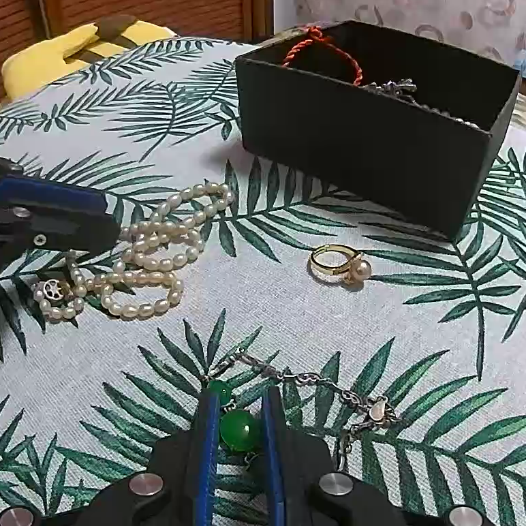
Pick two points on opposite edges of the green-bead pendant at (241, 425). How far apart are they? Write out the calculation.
Physical size ≈ 1.3 cm
Opposite edges: (241, 409), (241, 452)
Size in pixels = 452 - 409 = 43 px
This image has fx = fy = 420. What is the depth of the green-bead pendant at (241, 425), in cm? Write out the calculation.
Depth = focal length · physical size / size in pixels = 420 · 1.3 / 43 = 12.7 cm
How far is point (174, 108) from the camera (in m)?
0.278
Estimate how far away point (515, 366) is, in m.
0.132
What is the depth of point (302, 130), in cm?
19.3
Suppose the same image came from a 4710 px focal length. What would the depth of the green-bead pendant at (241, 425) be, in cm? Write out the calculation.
Depth = focal length · physical size / size in pixels = 4710 · 1.3 / 43 = 142.4 cm
